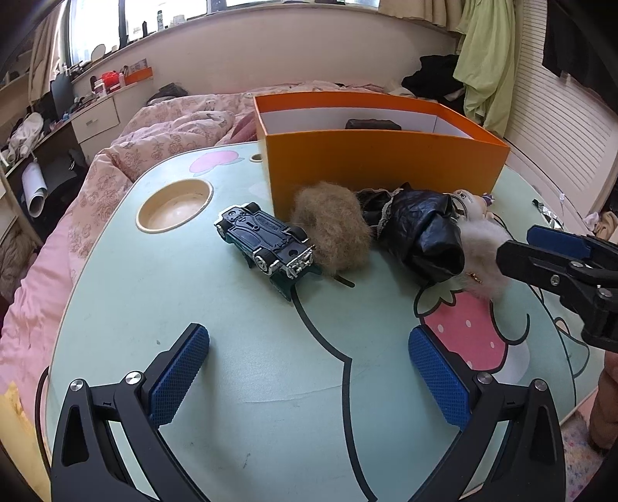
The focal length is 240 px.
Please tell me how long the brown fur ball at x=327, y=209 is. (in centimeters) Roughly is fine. 5 centimeters
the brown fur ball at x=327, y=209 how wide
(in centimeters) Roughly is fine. 3 centimeters
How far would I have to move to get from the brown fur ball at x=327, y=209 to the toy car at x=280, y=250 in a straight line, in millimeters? 32 millimeters
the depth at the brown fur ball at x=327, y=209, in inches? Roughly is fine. 5 inches
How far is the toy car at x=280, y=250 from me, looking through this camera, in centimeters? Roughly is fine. 12 centimeters
